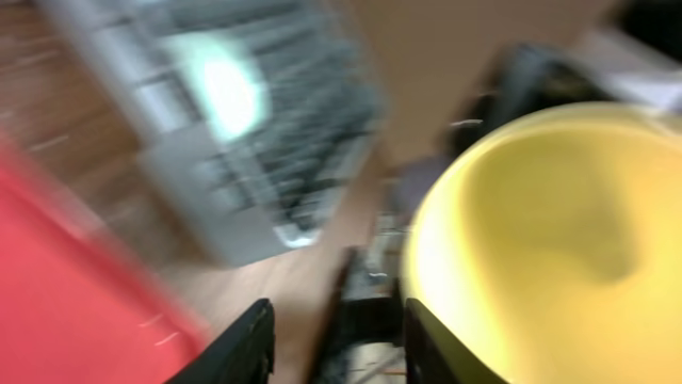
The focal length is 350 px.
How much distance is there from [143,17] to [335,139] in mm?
351

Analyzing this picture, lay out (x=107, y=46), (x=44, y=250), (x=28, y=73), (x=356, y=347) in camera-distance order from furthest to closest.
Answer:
(x=356, y=347), (x=107, y=46), (x=28, y=73), (x=44, y=250)

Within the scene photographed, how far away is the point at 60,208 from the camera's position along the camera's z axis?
0.275 metres

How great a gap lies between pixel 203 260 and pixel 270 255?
0.241ft

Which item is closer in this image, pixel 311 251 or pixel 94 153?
pixel 94 153

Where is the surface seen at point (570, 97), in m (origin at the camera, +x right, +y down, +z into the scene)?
(0.113, -0.047, 0.169)

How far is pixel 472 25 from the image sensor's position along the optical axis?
0.723m

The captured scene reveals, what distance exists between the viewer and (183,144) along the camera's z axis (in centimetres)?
32.6

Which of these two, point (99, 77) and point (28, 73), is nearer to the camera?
point (28, 73)

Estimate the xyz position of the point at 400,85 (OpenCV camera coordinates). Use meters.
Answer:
(0.141, -0.258, 0.834)

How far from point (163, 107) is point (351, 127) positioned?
38.7 cm

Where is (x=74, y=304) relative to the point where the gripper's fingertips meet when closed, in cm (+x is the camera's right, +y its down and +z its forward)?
(-20.6, 5.3, 16.9)

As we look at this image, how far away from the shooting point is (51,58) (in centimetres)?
29.8

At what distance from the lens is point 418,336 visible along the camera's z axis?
7.7cm

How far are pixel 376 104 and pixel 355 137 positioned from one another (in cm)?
14.7

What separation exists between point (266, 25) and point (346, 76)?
213 millimetres

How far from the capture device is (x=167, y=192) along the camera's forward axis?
1.182ft

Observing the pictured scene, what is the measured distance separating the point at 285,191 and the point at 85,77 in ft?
0.839

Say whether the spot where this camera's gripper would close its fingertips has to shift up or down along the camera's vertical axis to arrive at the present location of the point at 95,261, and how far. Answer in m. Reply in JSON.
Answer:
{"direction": "down", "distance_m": 0.023}

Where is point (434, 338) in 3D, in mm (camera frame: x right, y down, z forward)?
(19, 29, 69)

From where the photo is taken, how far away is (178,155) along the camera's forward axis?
13.16 inches

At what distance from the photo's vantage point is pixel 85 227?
0.941 ft

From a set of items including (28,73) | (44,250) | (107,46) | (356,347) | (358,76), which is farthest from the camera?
(358,76)

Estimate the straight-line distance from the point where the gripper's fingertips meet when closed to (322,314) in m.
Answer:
0.460

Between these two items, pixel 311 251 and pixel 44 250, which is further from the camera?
pixel 311 251

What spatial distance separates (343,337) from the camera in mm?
504

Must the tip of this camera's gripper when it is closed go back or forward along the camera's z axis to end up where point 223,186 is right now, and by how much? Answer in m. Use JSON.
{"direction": "forward", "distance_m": 0.244}
